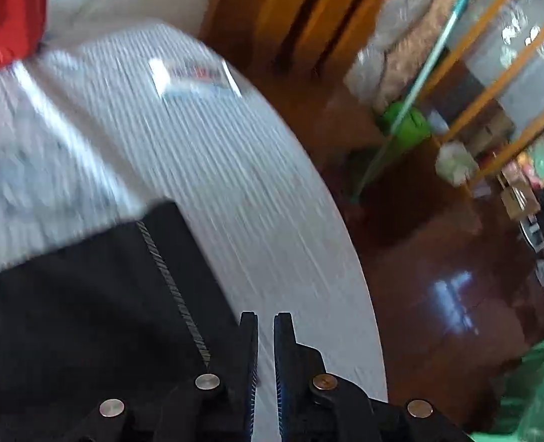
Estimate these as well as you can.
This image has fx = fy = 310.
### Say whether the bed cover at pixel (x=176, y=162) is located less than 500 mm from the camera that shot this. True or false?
True

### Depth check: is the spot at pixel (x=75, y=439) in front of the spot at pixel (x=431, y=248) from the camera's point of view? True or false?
True

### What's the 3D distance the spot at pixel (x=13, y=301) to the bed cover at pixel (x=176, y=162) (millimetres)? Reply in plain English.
About 226 mm, straight-line.

